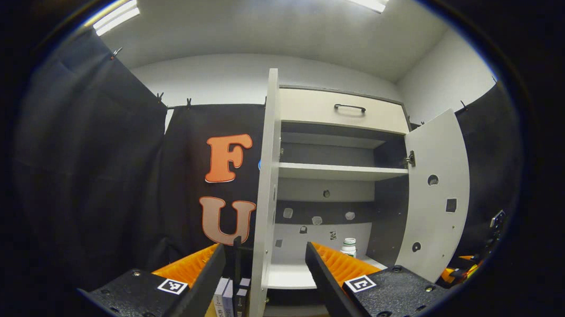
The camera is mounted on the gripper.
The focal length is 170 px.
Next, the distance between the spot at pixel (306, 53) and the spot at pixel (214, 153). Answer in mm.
Looks like 2043 millimetres.
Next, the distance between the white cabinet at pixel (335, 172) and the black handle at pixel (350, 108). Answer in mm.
Looks like 254 millimetres.
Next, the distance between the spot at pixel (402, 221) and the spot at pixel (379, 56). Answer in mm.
Looks like 2416 millimetres.
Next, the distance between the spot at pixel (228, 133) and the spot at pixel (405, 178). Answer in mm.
Looks like 892 millimetres.
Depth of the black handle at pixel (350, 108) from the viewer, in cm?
Looks like 52.4 centimetres.
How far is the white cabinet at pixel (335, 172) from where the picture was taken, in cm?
Roughly 52.5 centimetres.
